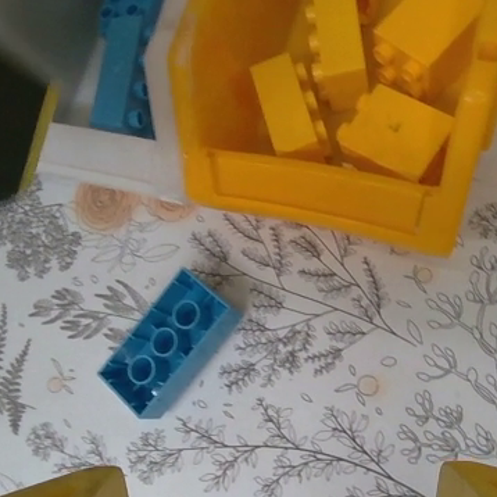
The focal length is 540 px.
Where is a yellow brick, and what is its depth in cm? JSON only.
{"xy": [397, 133], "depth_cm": 22.5}
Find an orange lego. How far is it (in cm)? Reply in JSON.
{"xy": [335, 29], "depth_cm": 24.5}
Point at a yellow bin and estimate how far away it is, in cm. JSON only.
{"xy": [242, 18], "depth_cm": 23.5}
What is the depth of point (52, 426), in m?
0.27
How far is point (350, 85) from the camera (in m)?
0.24
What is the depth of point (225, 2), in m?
0.22
